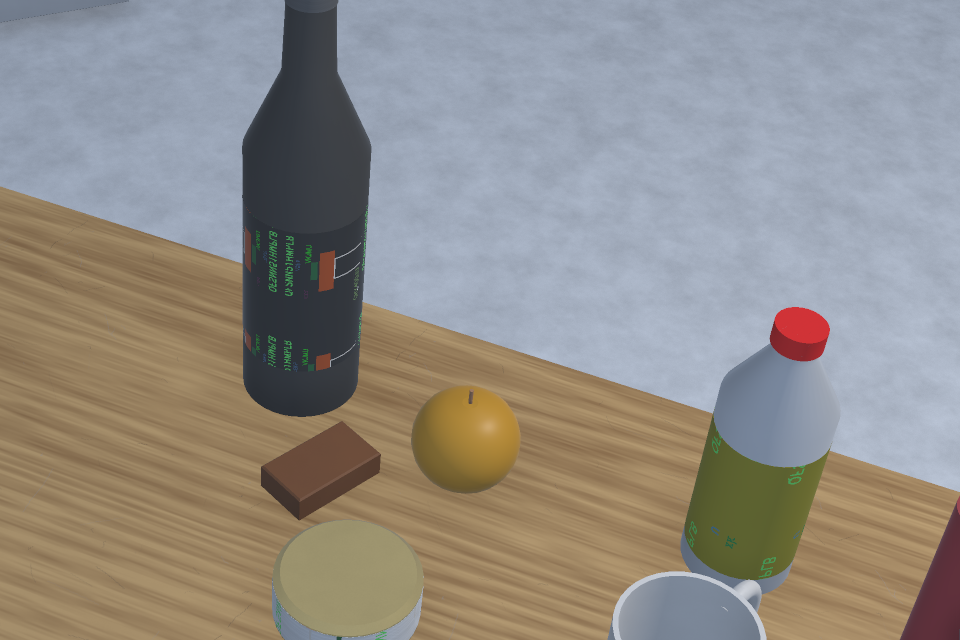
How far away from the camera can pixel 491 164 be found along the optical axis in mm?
2383

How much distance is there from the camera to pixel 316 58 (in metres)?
0.899

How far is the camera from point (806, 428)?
0.882 metres

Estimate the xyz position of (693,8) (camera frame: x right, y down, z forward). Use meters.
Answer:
(0.370, -0.539, 2.796)

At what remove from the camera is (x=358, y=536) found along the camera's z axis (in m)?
0.927

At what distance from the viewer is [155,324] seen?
110.1 cm

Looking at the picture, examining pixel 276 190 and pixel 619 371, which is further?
pixel 619 371

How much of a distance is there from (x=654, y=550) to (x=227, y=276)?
14.57 inches

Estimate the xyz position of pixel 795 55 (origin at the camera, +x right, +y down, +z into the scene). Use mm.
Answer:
(529, -443, 2706)

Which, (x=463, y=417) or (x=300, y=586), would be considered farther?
(x=463, y=417)

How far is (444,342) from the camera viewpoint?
111.5 cm

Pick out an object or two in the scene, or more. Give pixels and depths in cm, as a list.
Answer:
- bottle [763, 457]: 89.2 cm
- can [347, 584]: 89.9 cm

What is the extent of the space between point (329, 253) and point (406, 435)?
5.71 inches

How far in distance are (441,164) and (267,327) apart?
4.559ft

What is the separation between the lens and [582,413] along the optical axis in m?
1.073

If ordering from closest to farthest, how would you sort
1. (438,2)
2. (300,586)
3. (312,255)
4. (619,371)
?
(300,586)
(312,255)
(619,371)
(438,2)

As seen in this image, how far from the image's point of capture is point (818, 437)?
0.886 m

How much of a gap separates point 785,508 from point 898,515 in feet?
0.478
